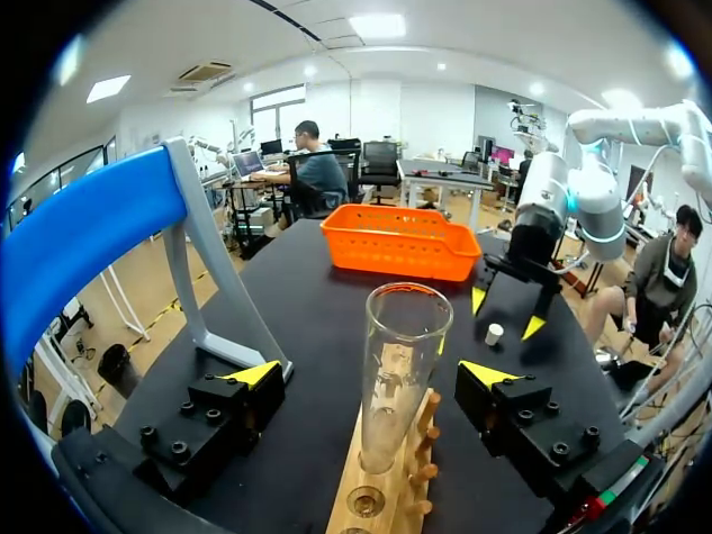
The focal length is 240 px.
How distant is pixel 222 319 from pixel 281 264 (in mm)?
183

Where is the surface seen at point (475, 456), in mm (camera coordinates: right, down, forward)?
(115, 187, 157)

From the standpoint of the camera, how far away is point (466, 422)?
0.639 feet

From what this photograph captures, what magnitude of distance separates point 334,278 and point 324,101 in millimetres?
5543

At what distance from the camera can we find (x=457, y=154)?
14.233 ft

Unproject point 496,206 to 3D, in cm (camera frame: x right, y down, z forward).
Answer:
(261.6, -117.5, 383.0)

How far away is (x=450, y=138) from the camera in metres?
4.208

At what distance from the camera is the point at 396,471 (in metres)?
0.148

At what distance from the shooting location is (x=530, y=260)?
27.8 centimetres

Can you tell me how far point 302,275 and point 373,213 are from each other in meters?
0.216

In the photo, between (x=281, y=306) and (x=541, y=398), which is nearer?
(x=541, y=398)

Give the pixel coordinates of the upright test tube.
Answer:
[403, 334]

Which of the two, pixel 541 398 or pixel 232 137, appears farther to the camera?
pixel 232 137

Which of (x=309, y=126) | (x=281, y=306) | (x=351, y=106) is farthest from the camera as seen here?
(x=351, y=106)

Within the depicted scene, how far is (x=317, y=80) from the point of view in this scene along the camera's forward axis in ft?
13.580

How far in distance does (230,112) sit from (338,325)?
642.6 cm

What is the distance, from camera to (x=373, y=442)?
0.392 feet

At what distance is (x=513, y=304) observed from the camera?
0.358 m
